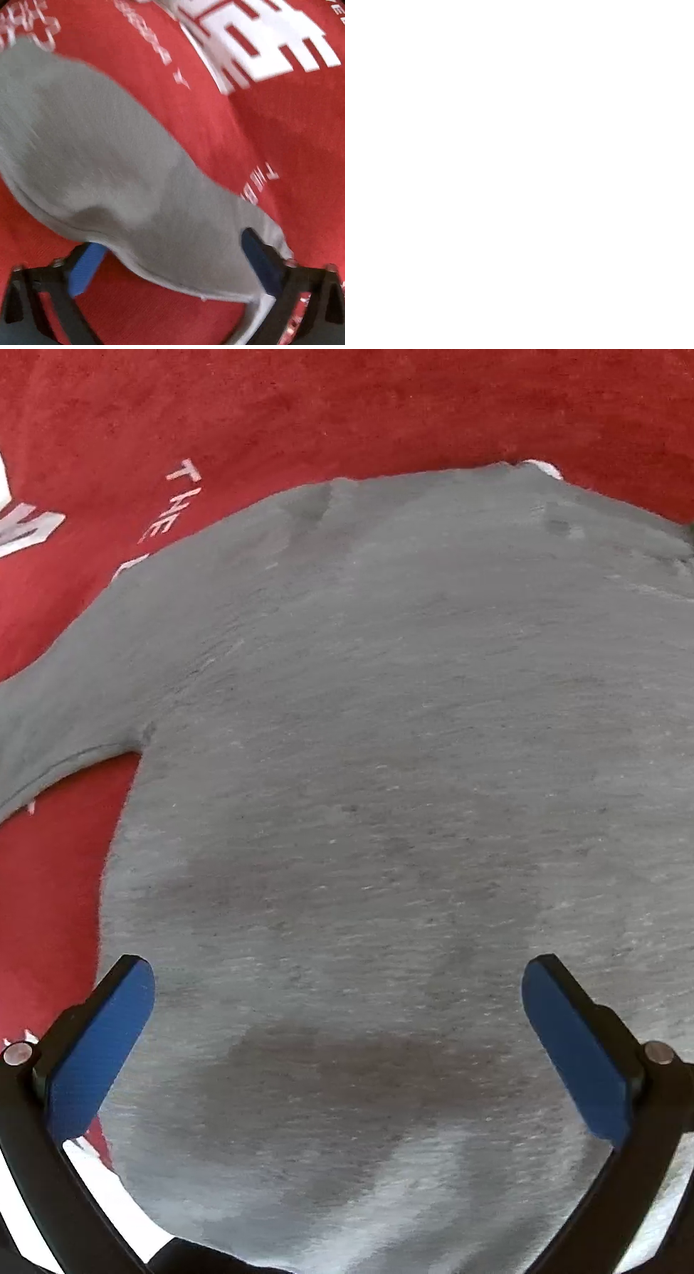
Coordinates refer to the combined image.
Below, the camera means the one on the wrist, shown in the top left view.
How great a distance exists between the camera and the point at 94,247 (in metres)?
0.080

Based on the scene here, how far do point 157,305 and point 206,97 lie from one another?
0.264 m

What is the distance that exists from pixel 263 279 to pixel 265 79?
0.302m

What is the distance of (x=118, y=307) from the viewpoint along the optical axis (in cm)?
8.0

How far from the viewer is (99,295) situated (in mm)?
78

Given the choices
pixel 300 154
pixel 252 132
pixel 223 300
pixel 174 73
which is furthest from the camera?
pixel 252 132

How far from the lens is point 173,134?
0.164 m

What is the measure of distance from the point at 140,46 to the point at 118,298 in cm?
25.3

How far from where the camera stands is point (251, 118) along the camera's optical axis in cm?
28.2

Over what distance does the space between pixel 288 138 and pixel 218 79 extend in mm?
177

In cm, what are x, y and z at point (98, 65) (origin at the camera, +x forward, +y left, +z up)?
(11.7, 6.8, 10.0)

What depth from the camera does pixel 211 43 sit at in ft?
0.806

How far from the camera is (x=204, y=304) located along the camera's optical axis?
0.382 ft

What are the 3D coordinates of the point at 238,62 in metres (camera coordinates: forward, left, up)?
(0.239, -0.123, 0.209)

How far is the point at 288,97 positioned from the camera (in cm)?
21.4

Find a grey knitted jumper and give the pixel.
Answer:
[99,149]

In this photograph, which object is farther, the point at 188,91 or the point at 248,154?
the point at 248,154

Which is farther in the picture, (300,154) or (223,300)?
(300,154)
